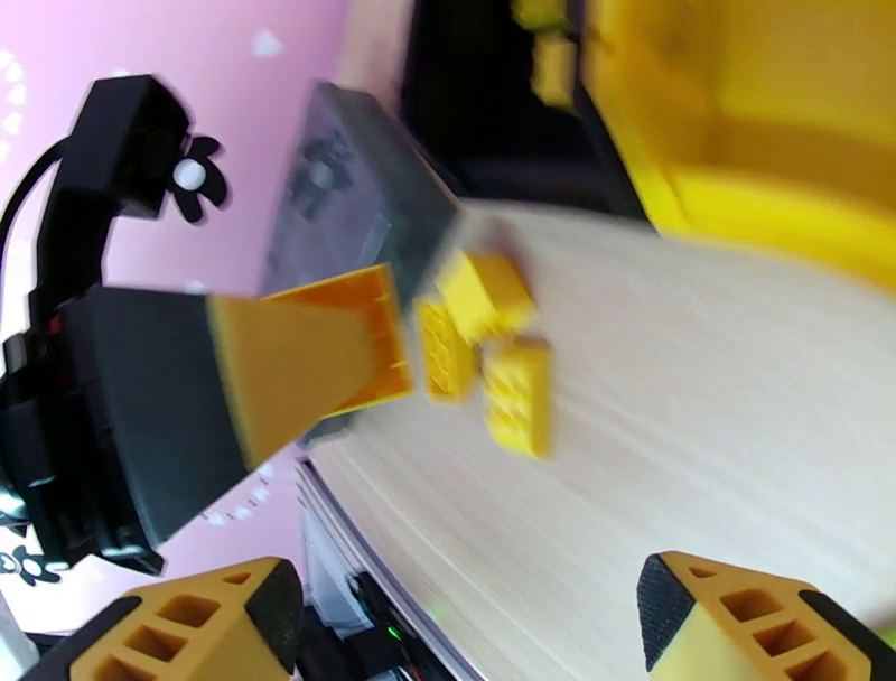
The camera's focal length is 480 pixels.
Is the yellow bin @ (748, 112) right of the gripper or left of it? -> right
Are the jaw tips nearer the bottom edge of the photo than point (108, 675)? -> no
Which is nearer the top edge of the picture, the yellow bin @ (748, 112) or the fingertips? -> the yellow bin @ (748, 112)
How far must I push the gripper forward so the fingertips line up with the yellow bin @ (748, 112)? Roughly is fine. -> 0.11 m
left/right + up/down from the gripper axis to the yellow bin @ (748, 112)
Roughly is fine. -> 0.11 m right; 0.11 m up
